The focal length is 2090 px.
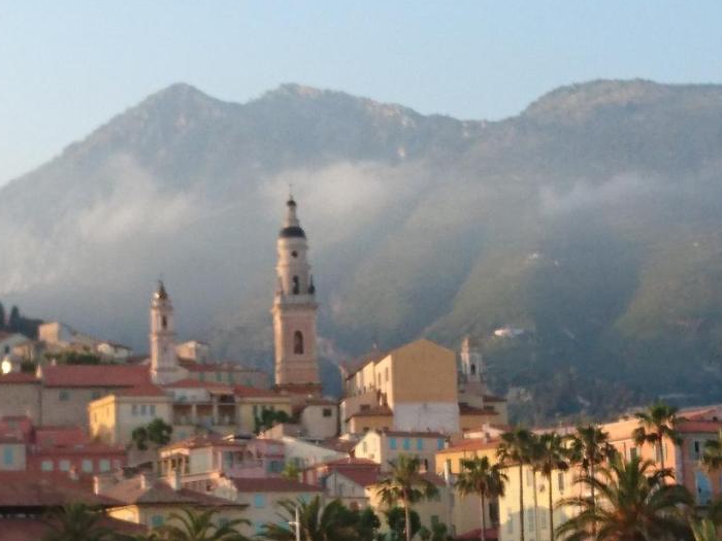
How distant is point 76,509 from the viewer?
69.4 metres

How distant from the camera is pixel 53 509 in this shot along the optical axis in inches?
3077

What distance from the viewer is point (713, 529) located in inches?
1926

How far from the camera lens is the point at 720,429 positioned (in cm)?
7922

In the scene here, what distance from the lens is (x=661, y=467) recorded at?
79645mm

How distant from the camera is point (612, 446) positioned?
256 feet

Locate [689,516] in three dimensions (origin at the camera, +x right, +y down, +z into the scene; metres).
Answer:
(9.07, 6.81, 58.11)

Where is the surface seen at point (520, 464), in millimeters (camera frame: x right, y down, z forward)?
(5975, 7277, 78707)

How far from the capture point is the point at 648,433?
77551mm

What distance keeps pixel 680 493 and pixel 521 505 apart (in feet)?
66.8

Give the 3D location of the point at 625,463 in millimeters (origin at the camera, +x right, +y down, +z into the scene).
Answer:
(7285, 5315, 57892)

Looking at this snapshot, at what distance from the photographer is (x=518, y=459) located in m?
77.5

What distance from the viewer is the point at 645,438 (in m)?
72.8
